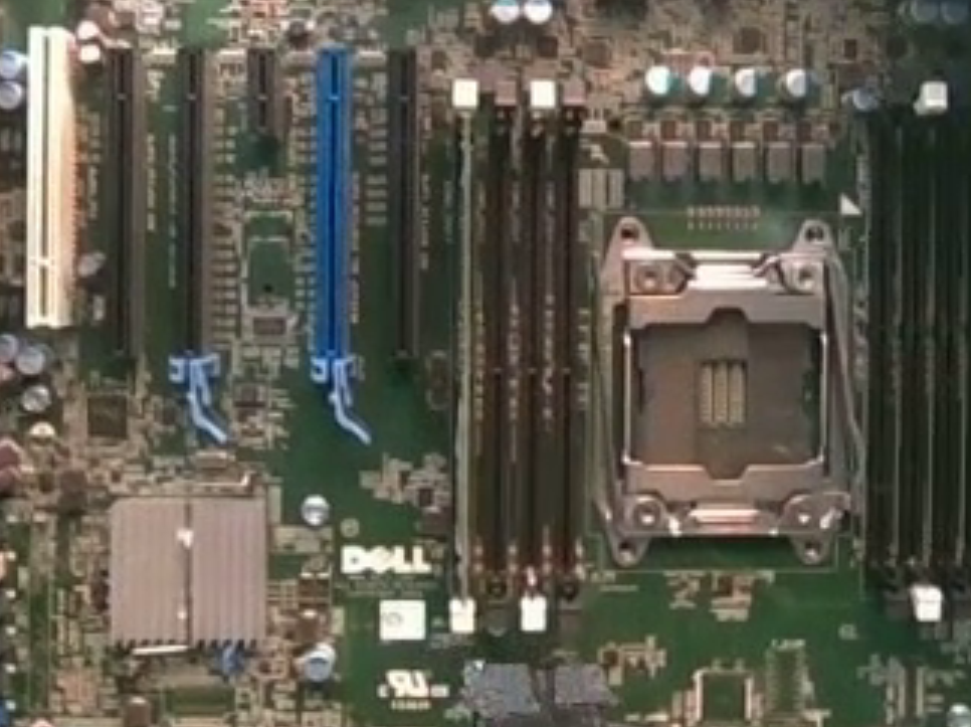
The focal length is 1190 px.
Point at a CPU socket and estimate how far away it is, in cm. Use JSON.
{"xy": [716, 336], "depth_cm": 35.3}
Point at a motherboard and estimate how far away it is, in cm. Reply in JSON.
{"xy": [435, 266], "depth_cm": 35.4}
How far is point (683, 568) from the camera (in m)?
0.356
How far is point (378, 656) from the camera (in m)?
0.353
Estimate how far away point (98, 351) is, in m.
0.351
